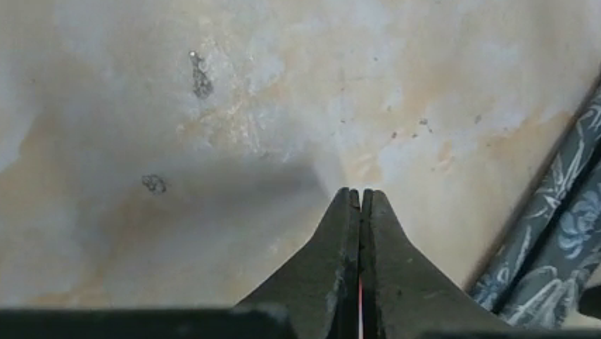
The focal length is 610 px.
Prompt: Work out which of the spot at pixel (x=197, y=4) and the spot at pixel (x=486, y=97) is closer to the camera.
Response: spot at pixel (x=197, y=4)

Prompt: Is the spot at pixel (x=103, y=96) nearer the camera than the spot at pixel (x=387, y=106) is? (yes/no)
Response: yes

Prompt: Depth to the spot at pixel (x=57, y=251), please. [centimetres]
Response: 12.9

